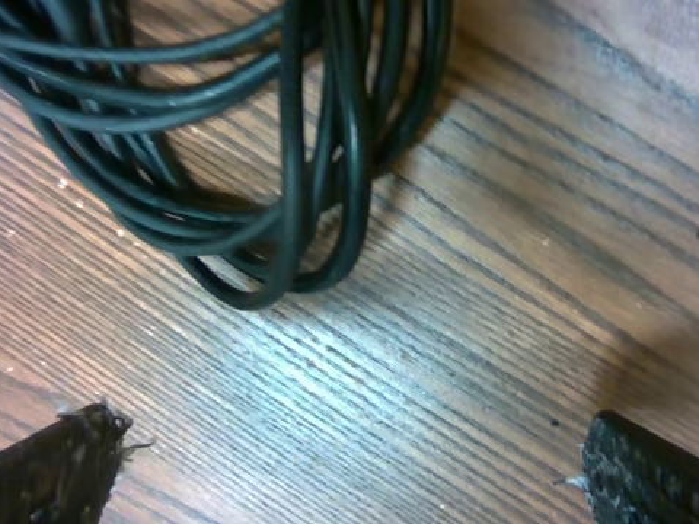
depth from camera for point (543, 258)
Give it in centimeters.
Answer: That's 9.5 cm.
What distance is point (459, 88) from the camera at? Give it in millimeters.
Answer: It's 89 mm away.
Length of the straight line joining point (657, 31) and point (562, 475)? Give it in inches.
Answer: It's about 3.8 in.
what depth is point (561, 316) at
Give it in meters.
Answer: About 0.098 m.
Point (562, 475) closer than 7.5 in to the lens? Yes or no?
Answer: Yes
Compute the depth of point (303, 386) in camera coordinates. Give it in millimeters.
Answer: It's roughly 124 mm from the lens.
